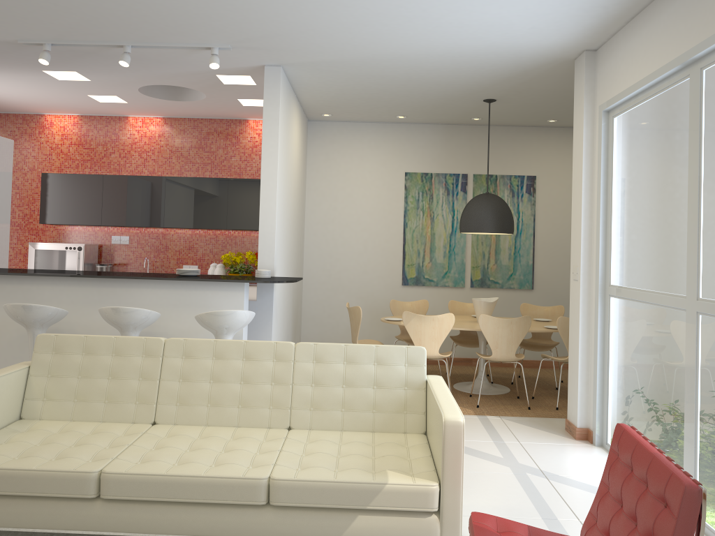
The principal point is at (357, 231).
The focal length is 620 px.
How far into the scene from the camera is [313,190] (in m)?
8.26

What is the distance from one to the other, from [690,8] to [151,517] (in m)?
3.94

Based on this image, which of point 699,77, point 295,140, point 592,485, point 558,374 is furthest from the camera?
point 558,374

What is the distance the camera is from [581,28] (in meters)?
4.62

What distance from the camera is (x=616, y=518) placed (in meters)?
2.26

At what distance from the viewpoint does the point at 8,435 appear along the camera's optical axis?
3297 mm

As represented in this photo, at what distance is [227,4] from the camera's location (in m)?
4.37

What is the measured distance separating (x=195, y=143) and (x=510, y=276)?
4.56 meters

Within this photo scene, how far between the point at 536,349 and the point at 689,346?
3477 millimetres

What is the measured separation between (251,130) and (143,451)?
5.74 meters

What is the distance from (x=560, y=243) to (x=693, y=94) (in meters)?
4.70

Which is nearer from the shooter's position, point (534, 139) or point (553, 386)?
point (553, 386)

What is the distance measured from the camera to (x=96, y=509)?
2838 millimetres

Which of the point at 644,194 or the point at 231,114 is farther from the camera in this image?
the point at 231,114

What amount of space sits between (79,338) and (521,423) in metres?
3.71

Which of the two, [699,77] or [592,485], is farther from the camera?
[592,485]

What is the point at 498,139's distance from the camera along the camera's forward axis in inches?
324

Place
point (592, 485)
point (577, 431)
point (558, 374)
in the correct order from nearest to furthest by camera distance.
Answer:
point (592, 485), point (577, 431), point (558, 374)

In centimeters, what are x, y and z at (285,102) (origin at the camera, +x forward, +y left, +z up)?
(611, 71, 127)

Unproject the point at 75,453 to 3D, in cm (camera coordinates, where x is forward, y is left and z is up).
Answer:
(306, 140, -110)

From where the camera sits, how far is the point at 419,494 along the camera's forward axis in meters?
2.80

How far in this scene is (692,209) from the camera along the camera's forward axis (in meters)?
3.60

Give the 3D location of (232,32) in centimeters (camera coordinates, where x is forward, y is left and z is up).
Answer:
(494, 100, 159)
